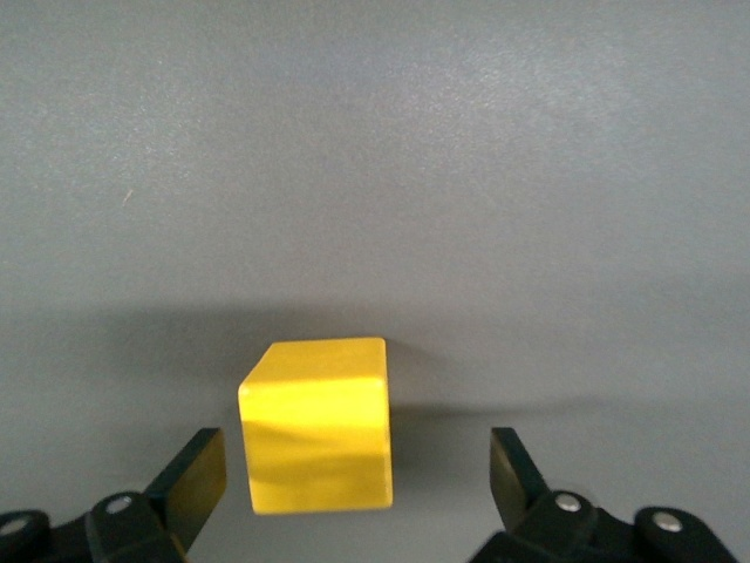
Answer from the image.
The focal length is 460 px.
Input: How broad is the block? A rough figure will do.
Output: 5 centimeters.
